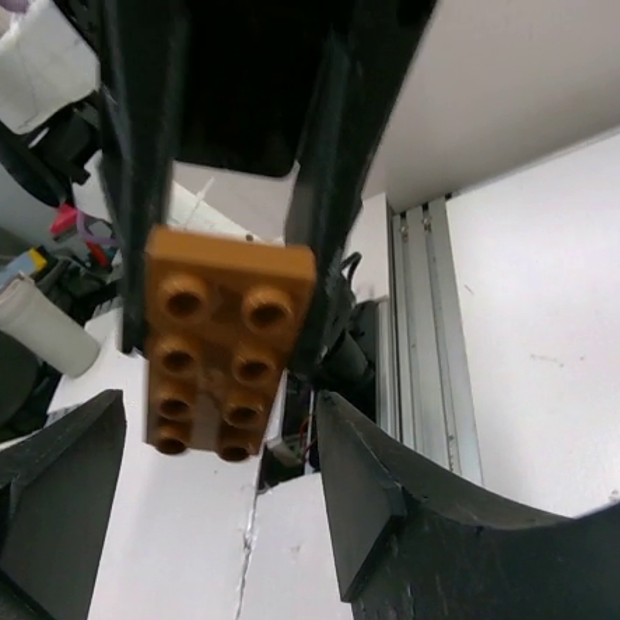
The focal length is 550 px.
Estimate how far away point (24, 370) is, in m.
1.97
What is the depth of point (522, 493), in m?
0.40
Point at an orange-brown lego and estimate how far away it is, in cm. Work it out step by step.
Location: (226, 300)
Endpoints: (148, 338), (288, 357)
Size in the image = sqrt((288 - 148)**2 + (357 - 338)**2) = 141 px
Actual size ~ 3.0 cm
Distance = focal length * actual size / size in the image = 550 * 3.0 / 141 = 11.7 cm
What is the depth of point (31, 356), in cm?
200.9
